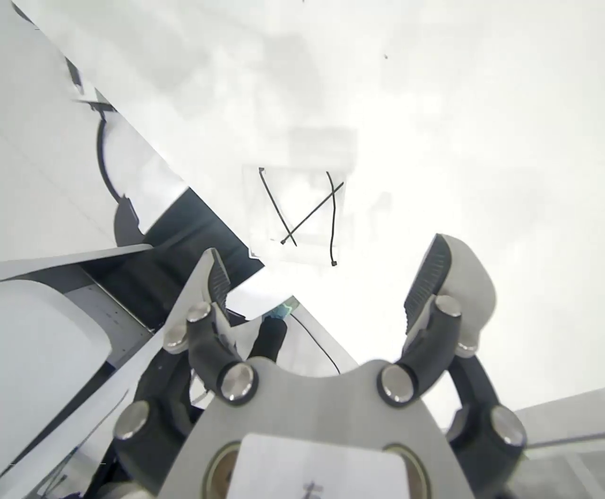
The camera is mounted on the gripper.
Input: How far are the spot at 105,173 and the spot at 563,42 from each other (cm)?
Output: 151.8
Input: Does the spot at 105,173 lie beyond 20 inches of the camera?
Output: yes
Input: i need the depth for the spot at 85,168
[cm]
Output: 104.7
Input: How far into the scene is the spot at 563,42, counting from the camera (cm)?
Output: 15.6
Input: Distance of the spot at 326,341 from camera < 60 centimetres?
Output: no
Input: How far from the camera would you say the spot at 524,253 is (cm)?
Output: 21.3
